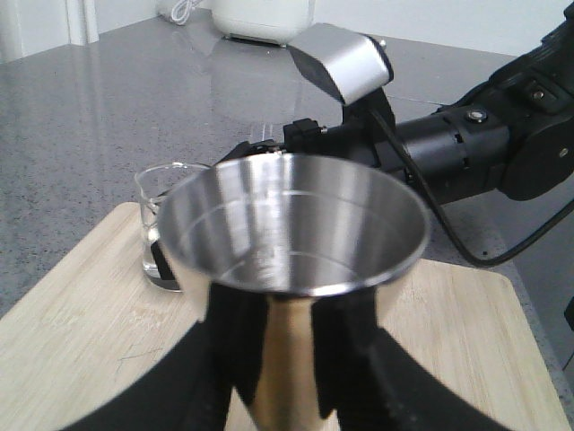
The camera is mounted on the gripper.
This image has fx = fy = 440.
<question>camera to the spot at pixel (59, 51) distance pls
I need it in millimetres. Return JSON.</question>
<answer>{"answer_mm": 710}</answer>
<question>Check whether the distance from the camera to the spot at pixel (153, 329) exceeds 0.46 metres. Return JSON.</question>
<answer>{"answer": false}</answer>
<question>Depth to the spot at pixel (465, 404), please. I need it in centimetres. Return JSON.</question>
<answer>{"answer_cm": 6.9}</answer>
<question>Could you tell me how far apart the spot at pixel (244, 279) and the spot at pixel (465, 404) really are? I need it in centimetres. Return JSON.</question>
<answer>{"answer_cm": 5.4}</answer>
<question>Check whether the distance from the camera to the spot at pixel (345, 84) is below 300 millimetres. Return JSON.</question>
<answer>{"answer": true}</answer>
